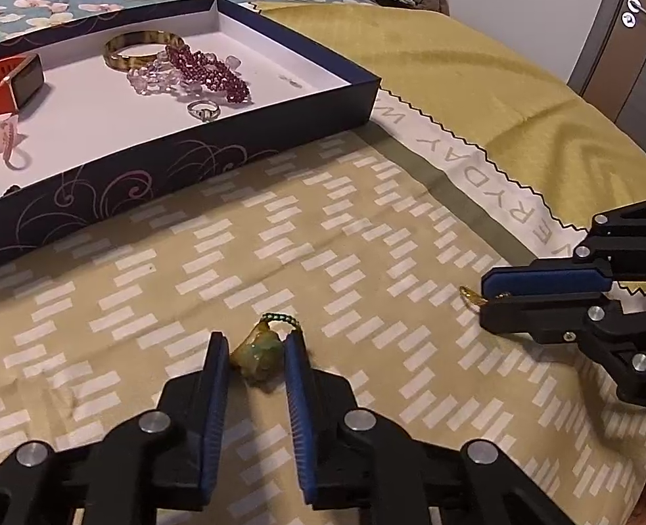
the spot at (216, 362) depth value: 105 millimetres
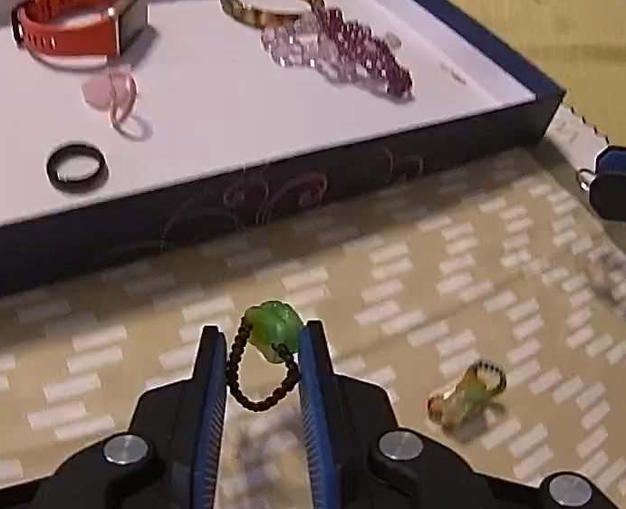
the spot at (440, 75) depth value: 294 millimetres
